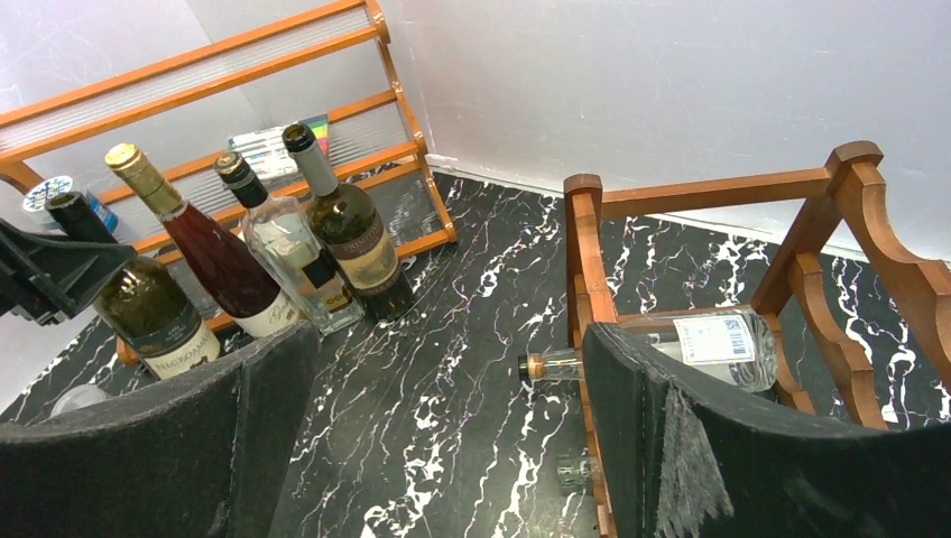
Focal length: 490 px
Operator: To approach the black cap at 74,215 from its side facing toward the gripper, should you come in from the left or right, in the camera's view?
Robot: right
Operator: To check whether a tray fits between them, you run a ruler from the bottle at 348,226 toward the black cap at 74,215. Which way in the picture does it point, right or left?
Robot: left
Operator: If grasping right here misses the bottle at 348,226, should the retry be further to the left or right in the camera view?
Robot: left
